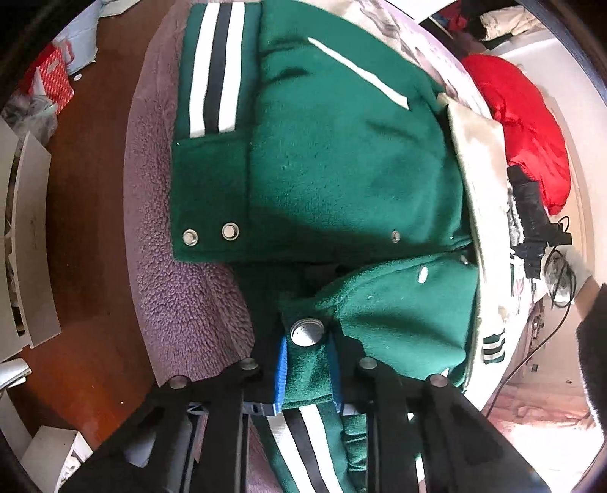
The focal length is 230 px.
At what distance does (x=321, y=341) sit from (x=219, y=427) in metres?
0.069

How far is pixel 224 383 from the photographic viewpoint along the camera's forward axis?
0.071m

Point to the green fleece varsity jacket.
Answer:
[341, 152]

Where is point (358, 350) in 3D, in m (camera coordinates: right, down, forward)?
(0.024, 0.041, 0.094)

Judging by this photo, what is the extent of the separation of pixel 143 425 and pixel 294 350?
78 mm

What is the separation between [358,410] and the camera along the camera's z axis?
0.068m

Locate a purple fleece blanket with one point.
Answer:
(181, 296)

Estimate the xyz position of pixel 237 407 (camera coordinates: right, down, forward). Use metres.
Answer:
(-0.021, 0.048, 0.061)

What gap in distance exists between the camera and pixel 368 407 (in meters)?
0.068

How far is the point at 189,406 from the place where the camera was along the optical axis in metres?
0.059

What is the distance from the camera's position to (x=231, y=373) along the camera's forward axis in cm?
7.7

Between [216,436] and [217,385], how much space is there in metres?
0.024

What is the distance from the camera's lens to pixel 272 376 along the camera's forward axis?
78 mm

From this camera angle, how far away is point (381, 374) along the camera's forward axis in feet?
0.243

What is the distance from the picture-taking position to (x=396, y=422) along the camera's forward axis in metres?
0.052

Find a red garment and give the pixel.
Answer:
(523, 125)
